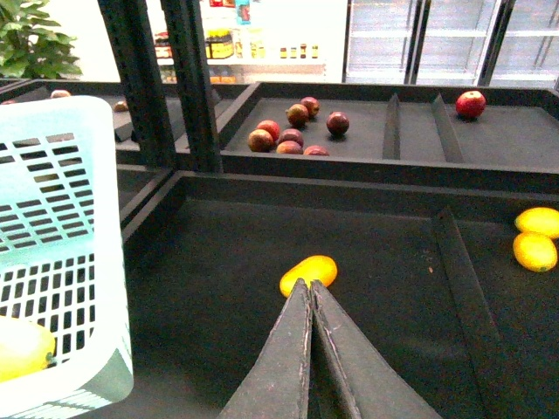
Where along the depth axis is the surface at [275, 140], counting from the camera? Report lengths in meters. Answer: 1.126
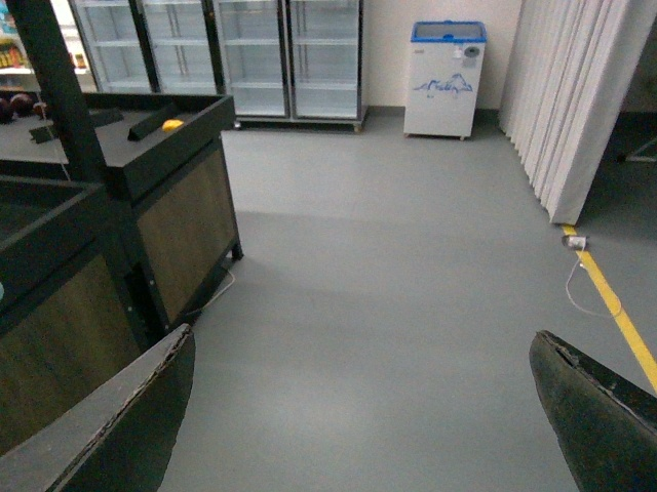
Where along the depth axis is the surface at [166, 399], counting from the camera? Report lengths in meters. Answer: 0.084
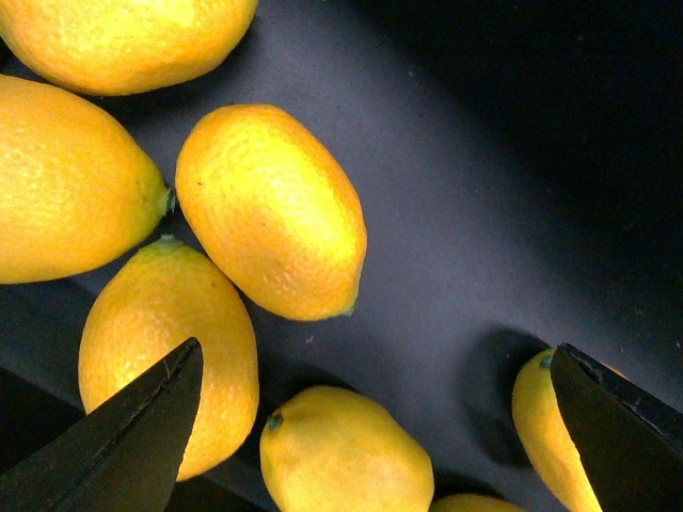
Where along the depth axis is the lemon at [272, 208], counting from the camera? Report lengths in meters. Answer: 0.123
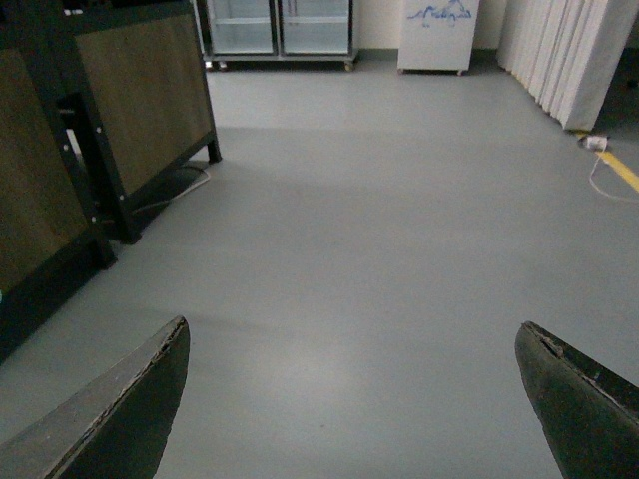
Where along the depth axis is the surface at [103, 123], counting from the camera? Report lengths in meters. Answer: 1.036
